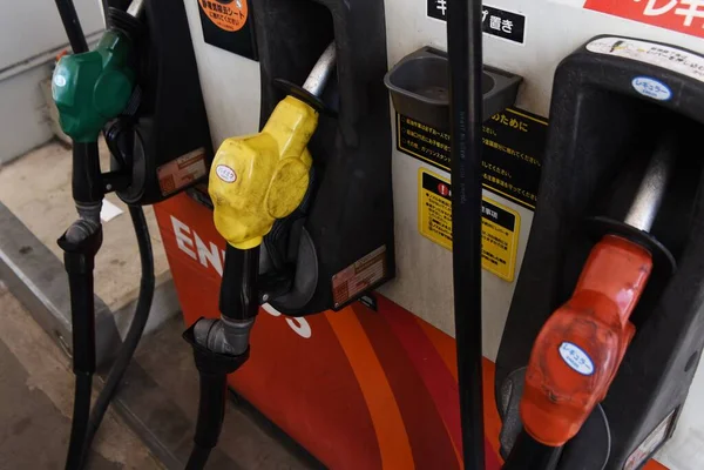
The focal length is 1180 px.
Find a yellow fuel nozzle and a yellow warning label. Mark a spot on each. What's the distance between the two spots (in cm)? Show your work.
Yellow fuel nozzle: pixel (268, 165), depth ≈ 138.7 cm
Yellow warning label: pixel (492, 225), depth ≈ 145.4 cm
Gap across the image ≈ 28.1 cm
Depth gap = 145.4 - 138.7 = 6.7 cm
Total distance = √(gap across the image² + depth gap²) = √(28.1² + 6.7²) = 28.9 cm
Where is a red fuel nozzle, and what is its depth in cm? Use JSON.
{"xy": [584, 341], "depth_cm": 112.4}
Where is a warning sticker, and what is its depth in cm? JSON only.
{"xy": [498, 155], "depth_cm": 138.2}
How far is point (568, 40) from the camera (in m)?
1.225
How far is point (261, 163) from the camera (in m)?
1.374
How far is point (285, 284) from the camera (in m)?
1.584
